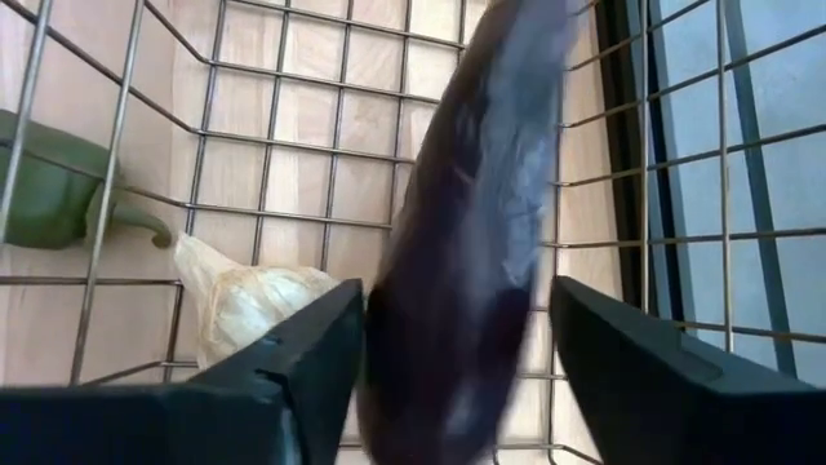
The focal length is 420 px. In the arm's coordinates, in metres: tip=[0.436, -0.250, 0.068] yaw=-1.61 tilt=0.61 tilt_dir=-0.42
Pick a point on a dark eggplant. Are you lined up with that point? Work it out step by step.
Dark eggplant: pixel (471, 246)
Spot straight below the gripper: (451, 305)
Offset right in the picture ≈ -0.003 m
Offset up in the picture ≈ 0.012 m
Picture right, in the arm's axes = (cos(yaw), sin(yaw)) = (cos(-1.61), sin(-1.61)) = (-0.039, -0.999)
Picture up, in the arm's axes = (-sin(yaw), cos(yaw)) = (0.999, -0.039)
Move = offset right · picture right + offset up · picture up = -0.003 · (-0.039, -0.999) + 0.012 · (0.999, -0.039) = (0.012, 0.003) m
Goal = tip + move = (0.436, -0.250) + (0.012, 0.003) = (0.448, -0.247) m
Distance to move = √(0.012² + 0.003²) = 0.012 m
Lined up (within 0.02 m)? 0.012 < 0.02, so yes
